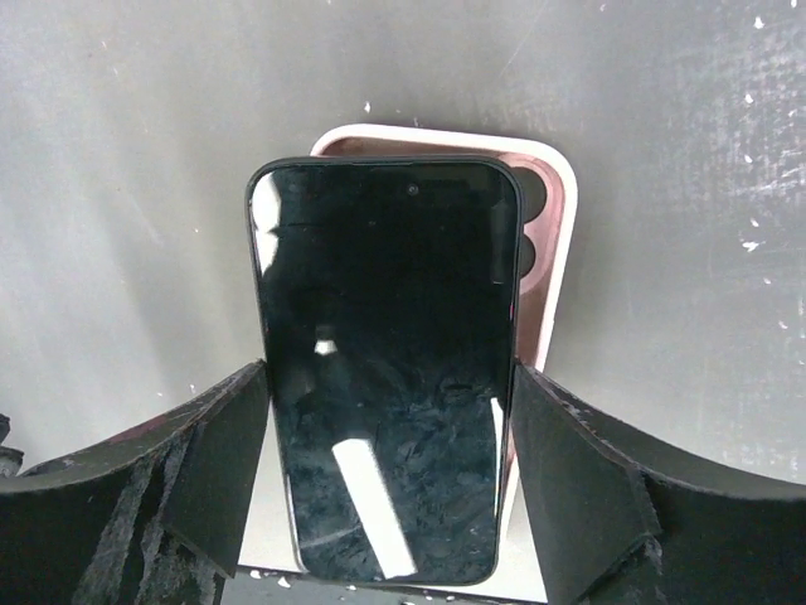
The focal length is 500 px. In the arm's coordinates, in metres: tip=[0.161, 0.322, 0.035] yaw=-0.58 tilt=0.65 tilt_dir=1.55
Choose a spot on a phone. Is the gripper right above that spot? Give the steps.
Phone: pixel (384, 257)
Going straight down, the gripper lands at: (390, 373)
Error right in the image ≈ 0.000 m
Error up in the image ≈ 0.036 m
Image right, in the arm's axes = (cos(yaw), sin(yaw)) = (cos(-0.58), sin(-0.58)) = (0.836, -0.548)
Image up, in the arm's axes = (-sin(yaw), cos(yaw)) = (0.548, 0.836)
Move = error right × image right + error up × image up = 0.000 × (0.836, -0.548) + 0.036 × (0.548, 0.836) = (0.020, 0.030) m
Goal = tip + move = (0.161, 0.322) + (0.020, 0.030) = (0.181, 0.352) m
Length of the move = √(0.020² + 0.030²) = 0.036 m
Lined up (within 0.02 m)? 0.036 ≥ 0.02, so no
